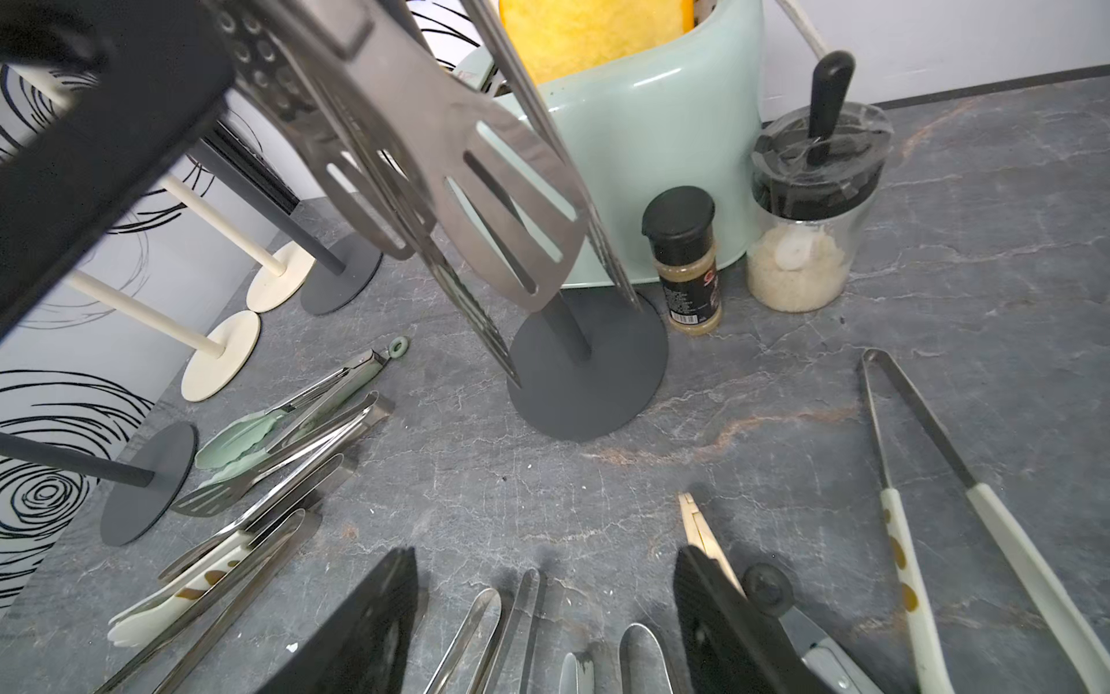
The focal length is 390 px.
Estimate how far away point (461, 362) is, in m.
0.38
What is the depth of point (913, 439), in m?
0.22
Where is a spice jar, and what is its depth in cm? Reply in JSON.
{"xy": [680, 210], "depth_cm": 22.6}
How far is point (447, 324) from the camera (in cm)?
41.6
